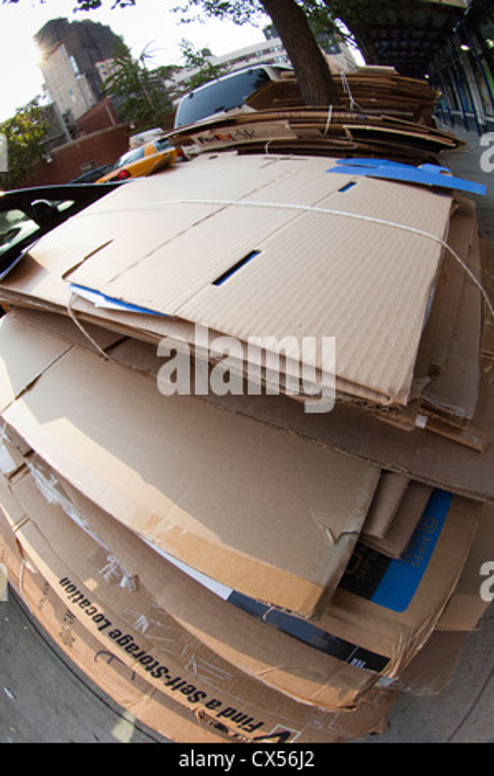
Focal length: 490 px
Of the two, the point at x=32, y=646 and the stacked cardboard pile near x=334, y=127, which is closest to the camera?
point at x=32, y=646
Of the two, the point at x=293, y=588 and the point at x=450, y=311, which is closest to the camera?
point at x=293, y=588
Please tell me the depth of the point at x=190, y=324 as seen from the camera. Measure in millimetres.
901
